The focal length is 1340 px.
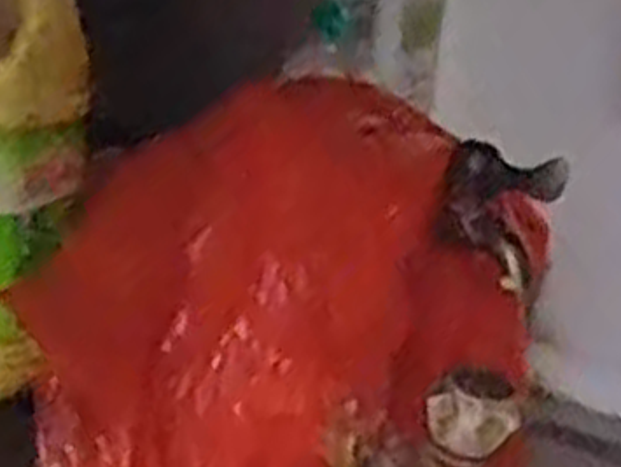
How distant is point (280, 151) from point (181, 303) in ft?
0.341

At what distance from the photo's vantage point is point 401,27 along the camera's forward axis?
3.429 feet

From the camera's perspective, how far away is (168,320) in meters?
0.666

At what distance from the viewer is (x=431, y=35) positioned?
1.047 metres

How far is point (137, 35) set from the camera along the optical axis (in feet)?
3.294

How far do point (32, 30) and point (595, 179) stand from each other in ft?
1.785

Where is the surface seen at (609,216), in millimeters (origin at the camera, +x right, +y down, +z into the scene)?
(234, -14, 1040)

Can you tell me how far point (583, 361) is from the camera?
111.7 centimetres

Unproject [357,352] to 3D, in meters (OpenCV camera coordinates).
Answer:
(0.023, 0.058, 0.647)

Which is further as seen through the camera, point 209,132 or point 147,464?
point 209,132

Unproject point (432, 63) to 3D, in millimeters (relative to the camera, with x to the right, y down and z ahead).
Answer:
(97, -133, 1060)

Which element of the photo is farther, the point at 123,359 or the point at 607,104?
the point at 607,104

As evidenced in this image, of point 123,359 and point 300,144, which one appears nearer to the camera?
point 123,359

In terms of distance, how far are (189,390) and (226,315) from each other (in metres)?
0.041

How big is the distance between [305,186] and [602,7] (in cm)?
29.4

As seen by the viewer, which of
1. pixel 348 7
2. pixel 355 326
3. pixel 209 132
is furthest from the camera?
pixel 348 7

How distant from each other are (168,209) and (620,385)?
53.7cm

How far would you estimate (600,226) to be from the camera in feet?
3.451

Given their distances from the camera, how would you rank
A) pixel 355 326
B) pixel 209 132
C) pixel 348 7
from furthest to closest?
pixel 348 7
pixel 209 132
pixel 355 326

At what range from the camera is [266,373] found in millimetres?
659

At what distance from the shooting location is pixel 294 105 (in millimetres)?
749

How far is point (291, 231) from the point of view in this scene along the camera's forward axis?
68.9 centimetres

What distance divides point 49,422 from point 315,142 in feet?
0.665
